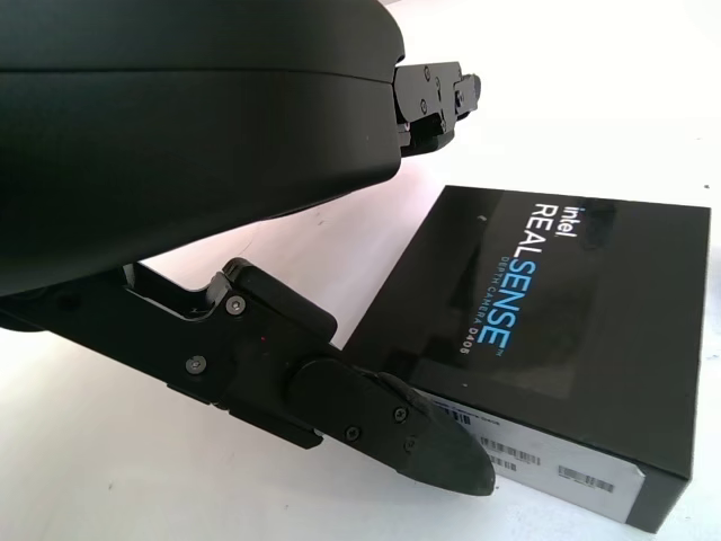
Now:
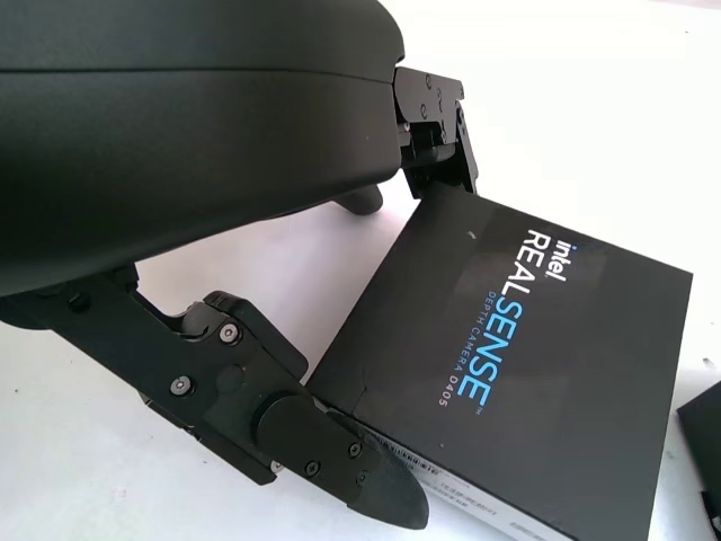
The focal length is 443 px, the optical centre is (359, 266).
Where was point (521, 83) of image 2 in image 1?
[490, 70]
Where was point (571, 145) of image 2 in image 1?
[560, 103]
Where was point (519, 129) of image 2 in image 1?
[501, 110]
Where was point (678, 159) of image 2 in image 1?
[682, 69]
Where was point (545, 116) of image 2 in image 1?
[524, 88]
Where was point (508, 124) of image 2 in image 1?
[489, 110]
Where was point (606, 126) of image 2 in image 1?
[590, 71]
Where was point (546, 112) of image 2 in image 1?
[524, 84]
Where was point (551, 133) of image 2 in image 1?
[535, 101]
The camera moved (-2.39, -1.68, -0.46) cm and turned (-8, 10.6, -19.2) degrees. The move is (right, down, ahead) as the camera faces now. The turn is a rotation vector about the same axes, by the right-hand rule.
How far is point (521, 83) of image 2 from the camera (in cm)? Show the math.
In image 1: (490, 70)
Lens distortion: small
With the camera's turn undone = (490, 70) rotated by (8, -10.6, 19.2) degrees = (479, 47)
Disparity in x = 479 - 521 = -42 px
Pixels from centre = 479 - 359 = 120 px
Depth = (focal length × move right - pixels from centre × move ahead) / disparity = (443 × (-2.39) - 120 × (-0.46)) / (-42) = (-1058.77 - (-55.2)) / (-42) = -1003.57 / (-42) = 23.9 cm
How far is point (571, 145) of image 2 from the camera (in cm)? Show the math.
In image 1: (560, 103)
Lens distortion: small
With the camera's turn undone = (560, 103) rotated by (8, -10.6, 19.2) degrees = (527, 107)
Disparity in x = 527 - 571 = -44 px
Pixels from centre = 527 - 359 = 168 px
Depth = (focal length × move right - pixels from centre × move ahead) / disparity = (443 × (-2.39) - 168 × (-0.46)) / (-44) = (-1058.77 - (-77.28)) / (-44) = -981.49 / (-44) = 22.3 cm
